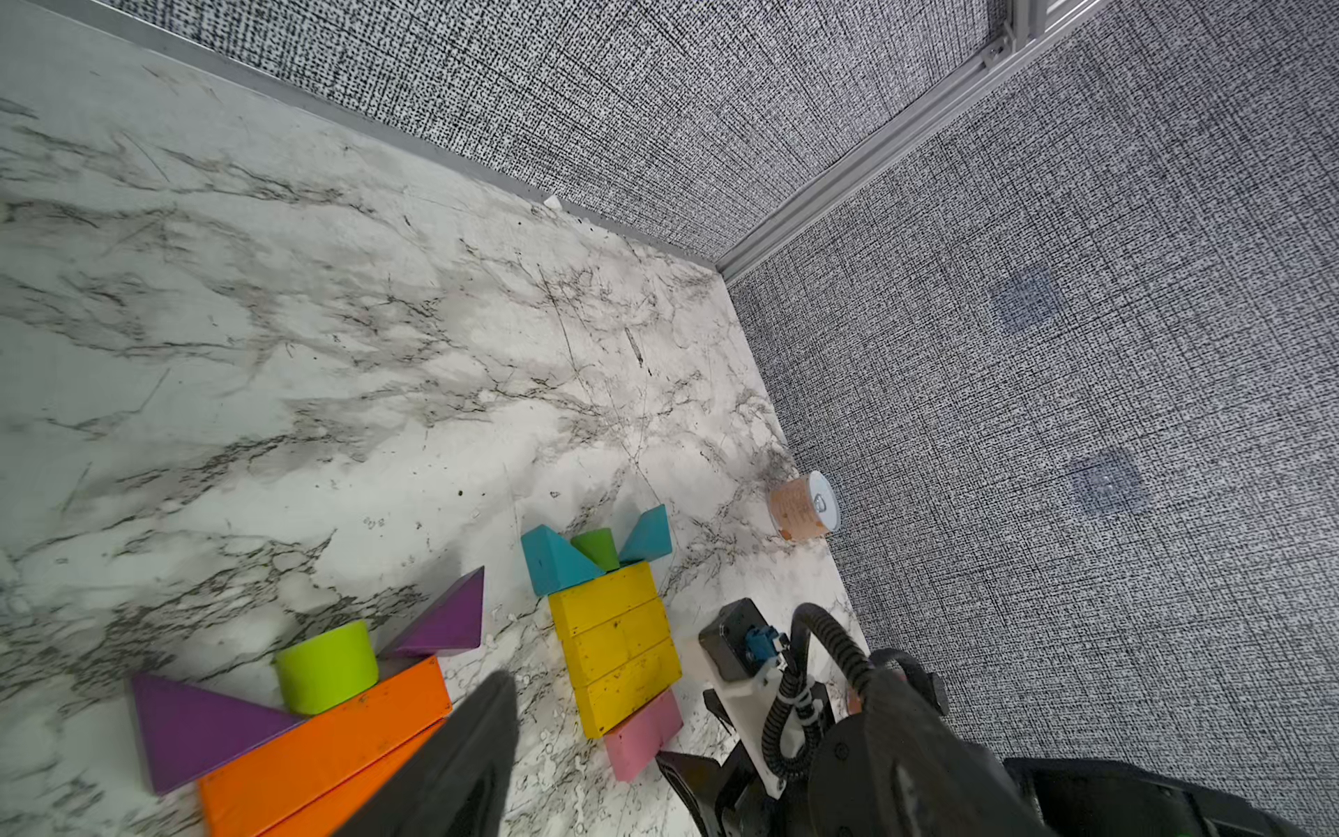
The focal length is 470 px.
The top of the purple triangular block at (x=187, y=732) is 0.03 meters above the tabletop.
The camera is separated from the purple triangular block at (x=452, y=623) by 0.24 meters.
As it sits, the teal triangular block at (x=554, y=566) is 0.03 meters tall.
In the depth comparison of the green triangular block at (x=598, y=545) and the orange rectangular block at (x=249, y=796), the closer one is the orange rectangular block.
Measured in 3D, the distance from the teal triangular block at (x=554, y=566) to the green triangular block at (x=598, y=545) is 0.05 meters.
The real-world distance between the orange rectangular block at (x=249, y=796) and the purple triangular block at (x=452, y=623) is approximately 0.09 meters.
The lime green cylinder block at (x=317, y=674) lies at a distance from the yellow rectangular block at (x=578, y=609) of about 0.14 meters.
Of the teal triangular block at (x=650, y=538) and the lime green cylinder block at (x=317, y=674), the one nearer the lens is the lime green cylinder block.
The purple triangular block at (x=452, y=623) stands 0.03 meters high.
